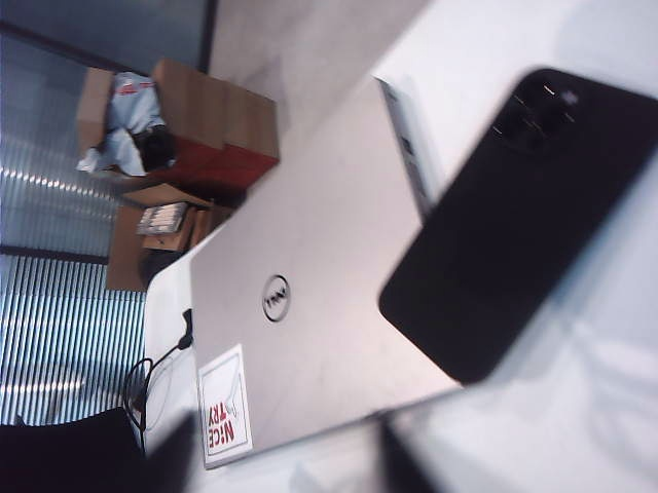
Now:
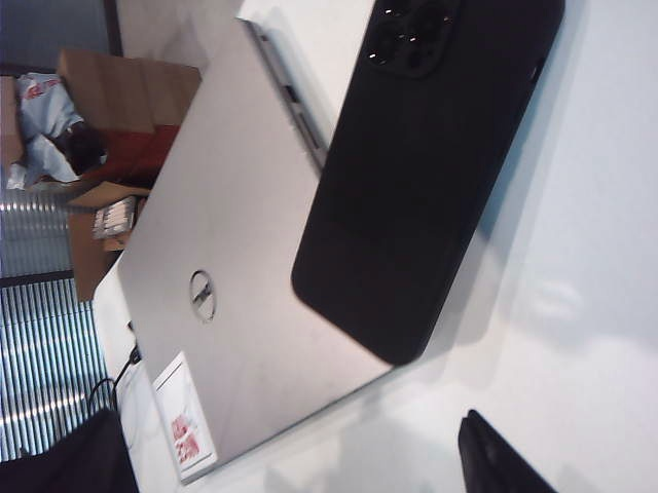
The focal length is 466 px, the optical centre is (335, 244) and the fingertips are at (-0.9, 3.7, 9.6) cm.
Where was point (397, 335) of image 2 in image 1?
[471, 358]
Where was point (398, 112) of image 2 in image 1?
[511, 180]
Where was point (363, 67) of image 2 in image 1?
[489, 139]
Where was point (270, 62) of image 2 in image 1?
[395, 118]
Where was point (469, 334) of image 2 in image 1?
[531, 373]
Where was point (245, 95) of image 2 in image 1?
[365, 137]
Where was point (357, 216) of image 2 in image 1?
[454, 256]
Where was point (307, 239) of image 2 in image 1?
[404, 267]
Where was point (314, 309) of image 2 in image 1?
[393, 325]
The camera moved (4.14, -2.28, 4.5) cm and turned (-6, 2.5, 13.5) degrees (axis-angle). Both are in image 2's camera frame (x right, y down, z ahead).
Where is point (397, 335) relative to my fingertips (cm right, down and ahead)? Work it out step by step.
Same point in image 1: (471, 358)
Lens distortion: small
With the camera's turn undone = (471, 358) rotated by (6, -2.5, -13.5) degrees = (464, 275)
Parallax in x = 464 − 397 = 67 px
Pixels from centre = 464 − 335 = 129 px
Depth = (focal length × move right − pixels from centre × move ahead) ÷ parallax = (466 × 4.14 − 129 × 4.5) ÷ 67 = (1929.24 − 580.5) ÷ 67 = 1348.74 ÷ 67 = 20.1 cm
Right of the camera = (x − centre x) × depth ÷ focal length = (397 − 335) × 20.1 ÷ 466 = 2.7 cm
Down from the camera = (y − centre y) × depth ÷ focal length = (335 − 244) × 20.1 ÷ 466 = 3.9 cm
From the fingertips = (right, down, depth) − fingertips = (2.7, 3.9, 20.1) − (-0.9, 3.7, 9.6) = (3.6, 0.2, 10.5) cm
If I closed now, would that point be between the fingertips? no
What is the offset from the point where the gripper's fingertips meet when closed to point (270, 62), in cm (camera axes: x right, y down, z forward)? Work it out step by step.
Same point in image 1: (395, 118)
Lens distortion: small
With the camera's turn undone = (395, 118) rotated by (6, -2.5, -13.5) degrees = (339, 56)
Parallax in x = 339 − 270 = 69 px
Pixels from centre = 339 − 335 = 4 px
Depth = (focal length × move right − pixels from centre × move ahead) ÷ parallax = (466 × 4.14 − 4 × 4.5) ÷ 69 = (1929.24 − 18) ÷ 69 = 1911.24 ÷ 69 = 27.7 cm
Right of the camera = (x − centre x) × depth ÷ focal length = (270 − 335) × 27.7 ÷ 466 = -3.9 cm
Down from the camera = (y − centre y) × depth ÷ focal length = (62 − 244) × 27.7 ÷ 466 = -10.8 cm
From the fingertips = (right, down, depth) − fingertips = (-3.9, -10.8, 27.7) − (-0.9, 3.7, 9.6) = (-3.0, -14.5, 18.1) cm
If I closed now, would that point be between the fingertips? no
